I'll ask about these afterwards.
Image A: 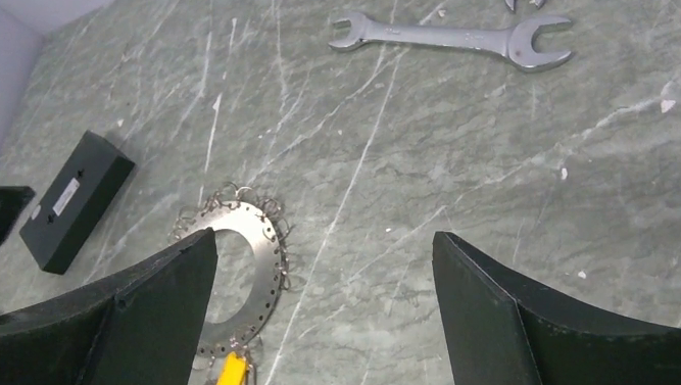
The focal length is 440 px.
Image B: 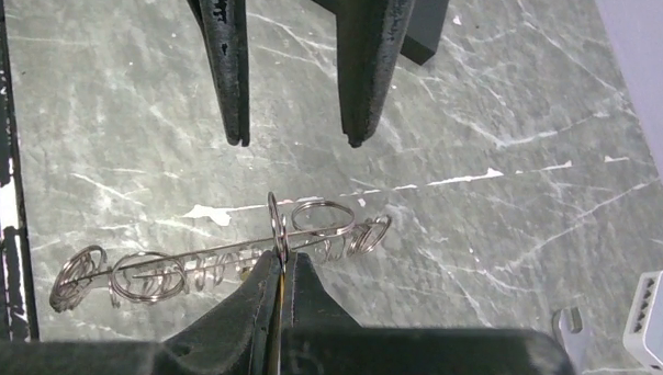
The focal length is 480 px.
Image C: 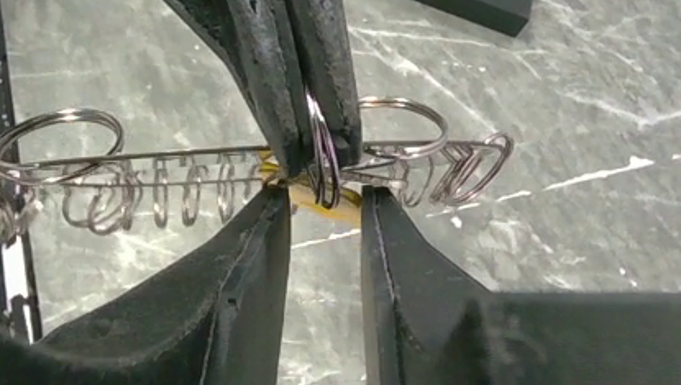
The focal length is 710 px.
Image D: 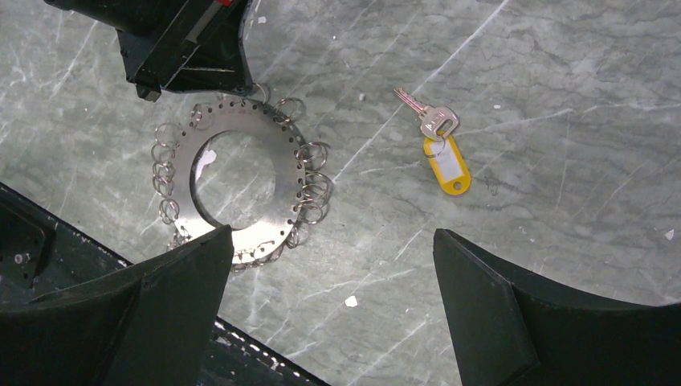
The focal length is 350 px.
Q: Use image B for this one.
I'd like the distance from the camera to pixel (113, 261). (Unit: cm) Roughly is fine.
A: 32 cm
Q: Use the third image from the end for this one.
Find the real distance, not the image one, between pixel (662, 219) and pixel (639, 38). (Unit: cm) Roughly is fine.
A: 24 cm
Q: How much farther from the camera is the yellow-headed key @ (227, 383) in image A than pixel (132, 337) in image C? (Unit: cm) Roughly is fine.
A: 28 cm
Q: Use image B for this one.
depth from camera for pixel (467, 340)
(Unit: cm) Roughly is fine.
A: 3 cm
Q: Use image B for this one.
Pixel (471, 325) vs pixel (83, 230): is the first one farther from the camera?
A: yes
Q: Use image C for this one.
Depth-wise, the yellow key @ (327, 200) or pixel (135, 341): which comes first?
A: pixel (135, 341)
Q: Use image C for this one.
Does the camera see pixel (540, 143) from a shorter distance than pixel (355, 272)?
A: no
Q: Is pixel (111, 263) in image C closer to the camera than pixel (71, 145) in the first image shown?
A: yes
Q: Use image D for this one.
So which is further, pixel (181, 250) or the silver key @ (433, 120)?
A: the silver key @ (433, 120)
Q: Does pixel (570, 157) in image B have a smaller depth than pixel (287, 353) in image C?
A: no
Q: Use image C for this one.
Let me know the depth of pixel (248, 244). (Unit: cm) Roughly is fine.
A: 11 cm
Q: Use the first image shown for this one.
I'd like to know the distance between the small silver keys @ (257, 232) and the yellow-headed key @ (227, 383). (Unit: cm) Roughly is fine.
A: 13 cm
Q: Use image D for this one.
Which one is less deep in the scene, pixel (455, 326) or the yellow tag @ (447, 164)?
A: pixel (455, 326)
